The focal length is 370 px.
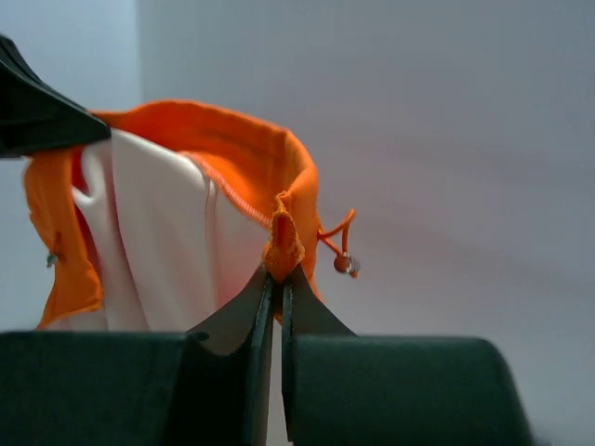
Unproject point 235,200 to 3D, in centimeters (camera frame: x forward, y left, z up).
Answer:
(26.3, 4.5, 2.0)

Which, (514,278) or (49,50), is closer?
(514,278)

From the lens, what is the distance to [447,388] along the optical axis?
0.031 metres

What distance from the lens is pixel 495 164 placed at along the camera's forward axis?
62.5 centimetres

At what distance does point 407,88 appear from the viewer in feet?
2.148

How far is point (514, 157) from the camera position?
0.607 metres

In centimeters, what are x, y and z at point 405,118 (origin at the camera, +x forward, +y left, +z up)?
(67.2, -20.0, 20.4)

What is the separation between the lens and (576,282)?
2.051 feet

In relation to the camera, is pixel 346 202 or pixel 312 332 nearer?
pixel 312 332

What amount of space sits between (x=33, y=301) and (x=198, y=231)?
829 mm

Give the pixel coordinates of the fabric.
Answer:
(284, 237)

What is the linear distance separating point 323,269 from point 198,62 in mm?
575

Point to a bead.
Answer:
[342,264]

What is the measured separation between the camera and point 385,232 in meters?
0.769

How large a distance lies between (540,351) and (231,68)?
0.872 m

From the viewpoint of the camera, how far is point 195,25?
0.823m

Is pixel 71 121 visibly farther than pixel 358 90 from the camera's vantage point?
No

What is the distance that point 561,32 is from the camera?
0.536 meters

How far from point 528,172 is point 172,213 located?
1.912 ft
